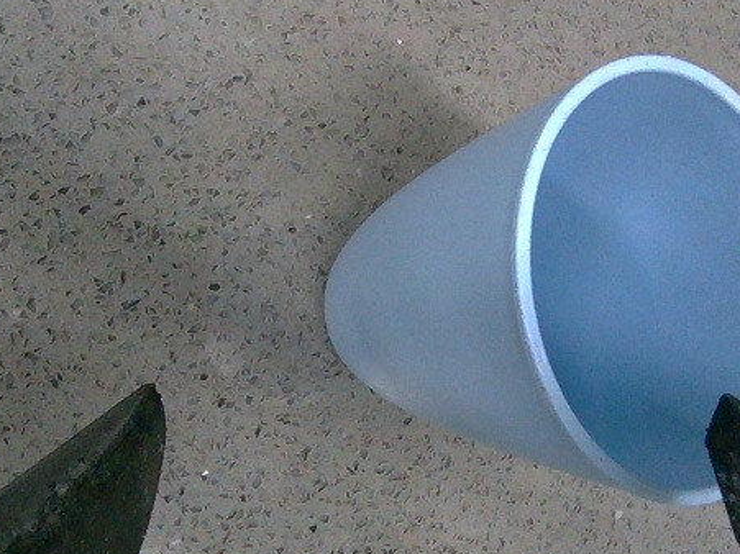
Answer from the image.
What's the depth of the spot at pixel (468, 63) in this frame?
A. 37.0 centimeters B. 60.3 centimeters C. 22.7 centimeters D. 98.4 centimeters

C.

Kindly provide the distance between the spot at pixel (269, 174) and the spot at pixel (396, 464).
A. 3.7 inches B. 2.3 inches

A.

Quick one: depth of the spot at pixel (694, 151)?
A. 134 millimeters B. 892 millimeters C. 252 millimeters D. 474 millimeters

A.

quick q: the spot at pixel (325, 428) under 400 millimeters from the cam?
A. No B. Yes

B.

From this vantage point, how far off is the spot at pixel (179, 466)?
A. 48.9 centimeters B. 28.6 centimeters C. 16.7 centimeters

C.

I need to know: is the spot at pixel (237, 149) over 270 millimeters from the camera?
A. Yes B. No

B.

